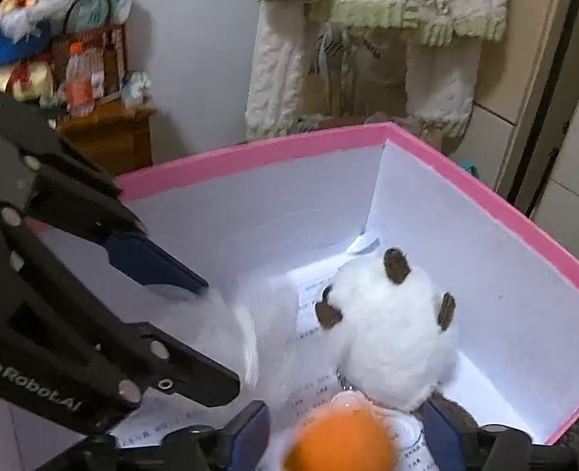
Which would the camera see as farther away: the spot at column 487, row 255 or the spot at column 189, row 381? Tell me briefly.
The spot at column 487, row 255 is the more distant one.
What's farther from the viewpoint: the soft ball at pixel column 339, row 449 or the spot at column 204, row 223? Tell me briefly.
The spot at column 204, row 223 lies farther out.
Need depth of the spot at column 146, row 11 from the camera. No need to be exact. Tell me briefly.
1198 mm, roughly.
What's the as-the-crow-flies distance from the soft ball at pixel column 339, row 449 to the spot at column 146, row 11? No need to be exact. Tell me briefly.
Best guess: 1385 mm.
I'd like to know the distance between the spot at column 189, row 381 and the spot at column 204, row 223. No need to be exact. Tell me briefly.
Roughly 124 mm.
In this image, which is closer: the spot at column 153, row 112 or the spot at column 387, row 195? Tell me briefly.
Should be the spot at column 387, row 195.
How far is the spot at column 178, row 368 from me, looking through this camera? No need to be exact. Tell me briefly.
147 mm.
